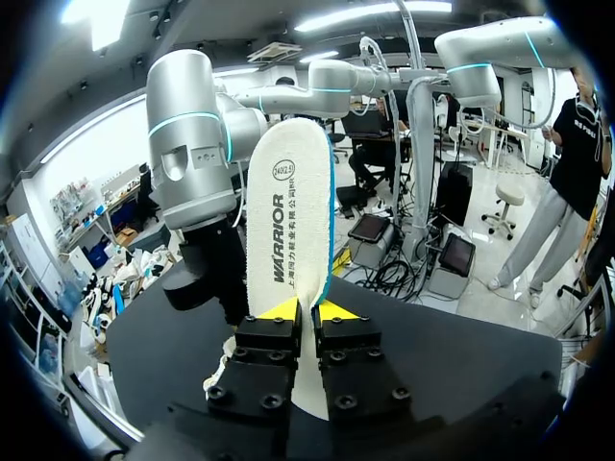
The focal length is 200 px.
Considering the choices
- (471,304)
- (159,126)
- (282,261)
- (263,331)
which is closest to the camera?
(263,331)

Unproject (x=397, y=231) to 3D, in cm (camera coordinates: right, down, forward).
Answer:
(58.7, 4.0, 127.1)

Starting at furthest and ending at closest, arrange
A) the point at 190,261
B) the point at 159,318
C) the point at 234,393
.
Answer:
the point at 159,318 → the point at 190,261 → the point at 234,393

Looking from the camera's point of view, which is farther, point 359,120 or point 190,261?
point 359,120

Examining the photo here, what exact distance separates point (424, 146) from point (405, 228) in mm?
688

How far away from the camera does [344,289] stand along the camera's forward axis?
0.429m

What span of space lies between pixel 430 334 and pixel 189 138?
1.557 ft

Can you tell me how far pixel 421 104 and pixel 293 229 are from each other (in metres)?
0.887

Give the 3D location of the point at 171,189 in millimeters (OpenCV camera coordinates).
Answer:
(-143, -38, 174)

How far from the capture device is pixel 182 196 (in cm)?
17.8

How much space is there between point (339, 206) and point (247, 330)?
2154mm

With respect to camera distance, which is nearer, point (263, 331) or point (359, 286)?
point (263, 331)

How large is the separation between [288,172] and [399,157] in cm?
106.2

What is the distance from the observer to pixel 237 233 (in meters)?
0.249

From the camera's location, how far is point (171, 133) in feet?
0.526

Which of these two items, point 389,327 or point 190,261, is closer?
point 190,261

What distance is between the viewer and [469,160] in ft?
9.017

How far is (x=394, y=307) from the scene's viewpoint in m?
0.364

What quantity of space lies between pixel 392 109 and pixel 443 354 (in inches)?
40.85

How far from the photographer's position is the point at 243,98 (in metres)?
0.547

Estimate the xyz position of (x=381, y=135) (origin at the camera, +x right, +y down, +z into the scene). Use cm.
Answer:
(58.8, -73.2, 146.2)

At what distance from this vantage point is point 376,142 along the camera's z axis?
5.408 feet

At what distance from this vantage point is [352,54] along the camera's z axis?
3.686m
